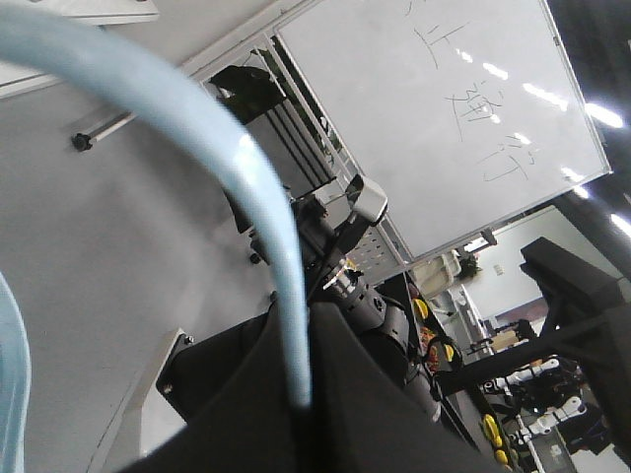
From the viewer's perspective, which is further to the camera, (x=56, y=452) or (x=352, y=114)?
(x=352, y=114)

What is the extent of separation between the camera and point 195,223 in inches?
91.44

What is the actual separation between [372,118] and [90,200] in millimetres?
1107

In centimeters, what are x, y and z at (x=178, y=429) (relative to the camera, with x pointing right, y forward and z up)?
(-10.6, 42.1, -18.2)

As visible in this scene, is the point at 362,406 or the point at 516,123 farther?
the point at 516,123

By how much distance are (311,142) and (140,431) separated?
168.3 cm

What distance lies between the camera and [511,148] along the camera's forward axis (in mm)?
2015

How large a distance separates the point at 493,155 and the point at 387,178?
440 mm

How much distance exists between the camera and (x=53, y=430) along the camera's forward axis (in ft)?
3.900

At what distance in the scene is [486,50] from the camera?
6.089 feet

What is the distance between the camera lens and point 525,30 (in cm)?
182.0

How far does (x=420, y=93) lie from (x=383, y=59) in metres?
0.201

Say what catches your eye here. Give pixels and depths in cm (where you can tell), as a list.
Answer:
- whiteboard (434, 117): 196.8 cm
- handle band (257, 202)

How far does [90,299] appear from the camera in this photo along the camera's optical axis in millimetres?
1494

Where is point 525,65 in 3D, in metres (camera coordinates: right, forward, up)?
(0.850, 1.874, 0.580)

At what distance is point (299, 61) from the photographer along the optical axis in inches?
74.00

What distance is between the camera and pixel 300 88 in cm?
199.5

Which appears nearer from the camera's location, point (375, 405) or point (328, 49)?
point (375, 405)
